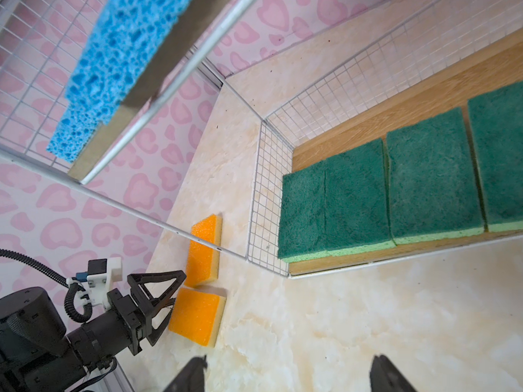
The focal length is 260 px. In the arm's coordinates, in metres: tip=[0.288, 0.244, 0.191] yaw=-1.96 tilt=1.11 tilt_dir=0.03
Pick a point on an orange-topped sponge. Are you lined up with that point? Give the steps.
Orange-topped sponge: at (202, 263)
Spot straight below the gripper: (419, 371)
Gap right in the image: about -0.314 m
Gap up in the image: about 0.157 m
Image right, in the arm's axes = (cos(yaw), sin(yaw)) = (cos(-1.96), sin(-1.96)) = (-0.379, -0.925)
Image up, in the arm's axes = (-sin(yaw), cos(yaw)) = (0.925, -0.379)
Move = gap right * image right + gap up * image up = -0.314 * (-0.379, -0.925) + 0.157 * (0.925, -0.379) = (0.264, 0.231) m
Goal = tip + move = (0.288, 0.244) + (0.264, 0.231) = (0.552, 0.475) m
Distance to move = sqrt(0.264^2 + 0.231^2) = 0.351 m
Lined up (within 0.02 m)? 0.351 >= 0.02, so no
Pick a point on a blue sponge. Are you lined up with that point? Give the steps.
Blue sponge: at (138, 18)
Spot straight below the gripper: (419, 371)
Gap right in the image: about 0.009 m (as if seen from straight overhead; perspective puts the point's pixel left of the landing spot)
Gap up in the image: about 0.087 m
Image right, in the arm's axes = (cos(yaw), sin(yaw)) = (cos(-1.96), sin(-1.96)) = (-0.379, -0.925)
Image up, in the arm's axes = (-sin(yaw), cos(yaw)) = (0.925, -0.379)
Move = gap right * image right + gap up * image up = 0.009 * (-0.379, -0.925) + 0.087 * (0.925, -0.379) = (0.077, -0.041) m
Goal = tip + move = (0.288, 0.244) + (0.077, -0.041) = (0.365, 0.203) m
Distance to move = sqrt(0.077^2 + (-0.041)^2) = 0.087 m
Lined up (within 0.02 m)? 0.087 >= 0.02, so no
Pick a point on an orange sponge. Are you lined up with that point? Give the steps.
Orange sponge: at (197, 308)
Spot straight below the gripper: (419, 371)
Gap right in the image: about -0.319 m
Gap up in the image: about 0.087 m
Image right, in the arm's axes = (cos(yaw), sin(yaw)) = (cos(-1.96), sin(-1.96)) = (-0.379, -0.925)
Image up, in the arm's axes = (-sin(yaw), cos(yaw)) = (0.925, -0.379)
Move = gap right * image right + gap up * image up = -0.319 * (-0.379, -0.925) + 0.087 * (0.925, -0.379) = (0.201, 0.262) m
Goal = tip + move = (0.288, 0.244) + (0.201, 0.262) = (0.489, 0.506) m
Distance to move = sqrt(0.201^2 + 0.262^2) = 0.330 m
Lined up (within 0.02 m)? 0.330 >= 0.02, so no
